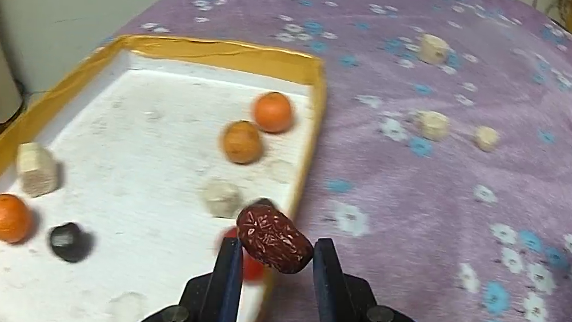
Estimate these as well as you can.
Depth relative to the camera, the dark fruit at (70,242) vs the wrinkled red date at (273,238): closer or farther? Farther.
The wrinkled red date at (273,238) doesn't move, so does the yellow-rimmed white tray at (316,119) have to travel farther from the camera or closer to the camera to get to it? Closer.
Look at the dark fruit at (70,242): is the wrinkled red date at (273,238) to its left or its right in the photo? Right.
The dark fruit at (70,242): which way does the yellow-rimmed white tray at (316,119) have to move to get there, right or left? Left.
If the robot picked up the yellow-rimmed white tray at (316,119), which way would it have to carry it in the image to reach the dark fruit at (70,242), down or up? Down.
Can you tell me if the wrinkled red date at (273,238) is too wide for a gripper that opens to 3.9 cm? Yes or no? No.
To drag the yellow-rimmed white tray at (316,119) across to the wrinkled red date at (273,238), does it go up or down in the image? Down.
